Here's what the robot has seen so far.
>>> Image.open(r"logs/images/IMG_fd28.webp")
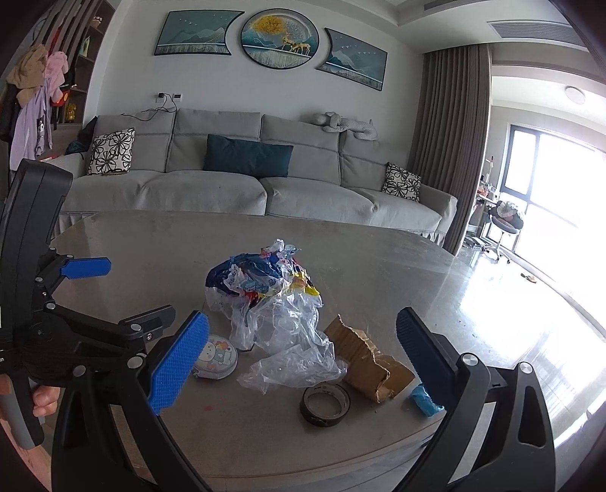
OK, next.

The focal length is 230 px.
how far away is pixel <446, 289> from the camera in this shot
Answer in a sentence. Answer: Its depth is about 48 centimeters.
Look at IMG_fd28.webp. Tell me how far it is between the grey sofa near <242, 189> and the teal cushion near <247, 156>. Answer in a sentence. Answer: It comes to 44 centimeters.
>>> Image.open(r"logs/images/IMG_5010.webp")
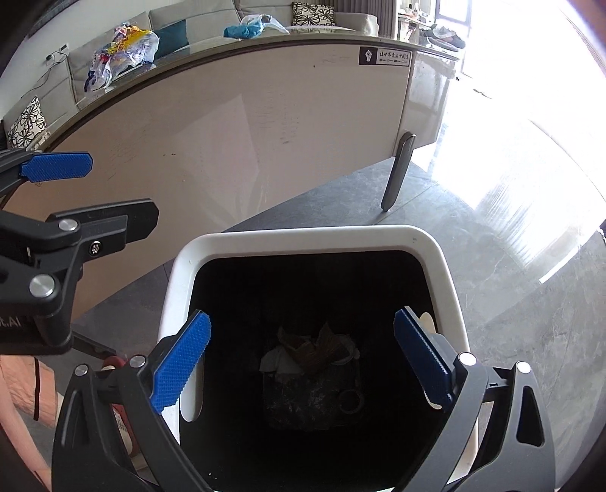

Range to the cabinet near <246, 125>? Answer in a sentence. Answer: The camera is 22 centimeters from the cabinet near <246, 125>.
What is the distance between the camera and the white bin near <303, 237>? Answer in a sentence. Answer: I'd say 16 centimeters.
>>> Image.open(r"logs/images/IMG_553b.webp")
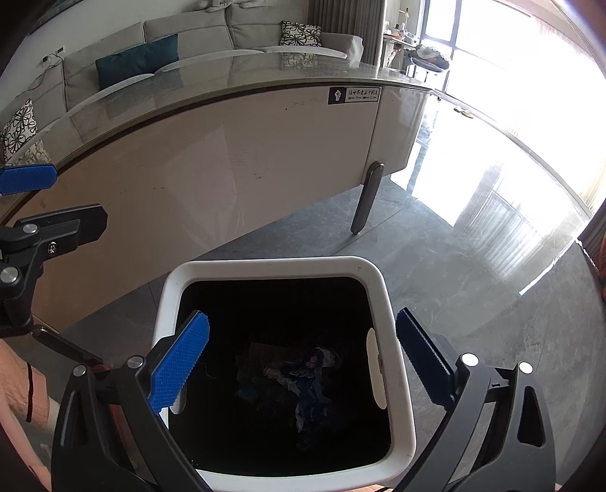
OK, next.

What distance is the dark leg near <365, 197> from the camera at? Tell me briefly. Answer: Around 52 centimeters.
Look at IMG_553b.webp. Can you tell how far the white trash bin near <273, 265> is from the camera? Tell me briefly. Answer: Close to 21 centimeters.
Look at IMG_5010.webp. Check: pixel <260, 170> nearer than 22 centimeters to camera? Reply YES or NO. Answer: NO.
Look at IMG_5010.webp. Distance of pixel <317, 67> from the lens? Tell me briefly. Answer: 20 centimeters, roughly.
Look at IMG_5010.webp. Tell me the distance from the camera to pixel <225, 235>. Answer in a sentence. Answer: I'd say 17 centimeters.
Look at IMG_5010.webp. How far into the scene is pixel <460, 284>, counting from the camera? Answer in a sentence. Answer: I'd say 43 centimeters.
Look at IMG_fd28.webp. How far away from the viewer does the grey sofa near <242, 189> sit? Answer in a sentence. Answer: I'd say 123 centimeters.
